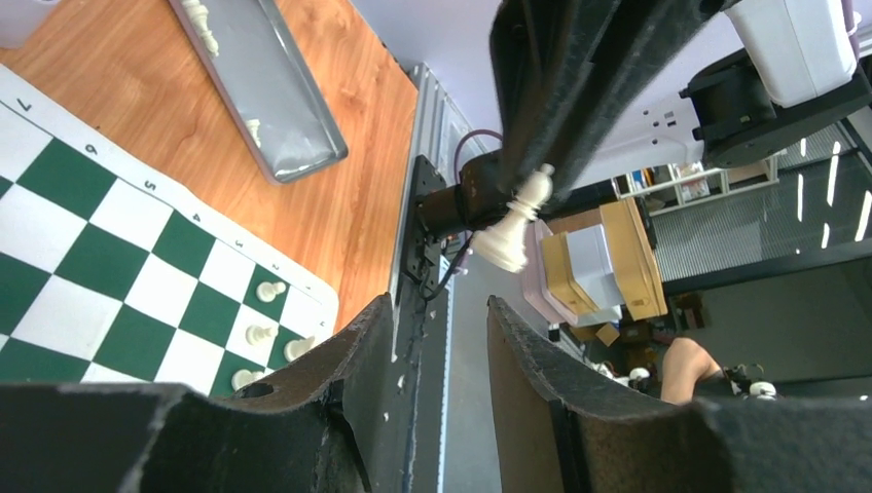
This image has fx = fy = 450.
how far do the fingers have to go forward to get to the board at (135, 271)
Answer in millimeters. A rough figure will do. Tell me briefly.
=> Roughly 83 millimetres ahead of the tips.
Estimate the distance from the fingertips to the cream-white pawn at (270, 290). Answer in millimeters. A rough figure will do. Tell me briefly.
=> 252 millimetres from the fingertips.
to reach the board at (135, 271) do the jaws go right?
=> Nope
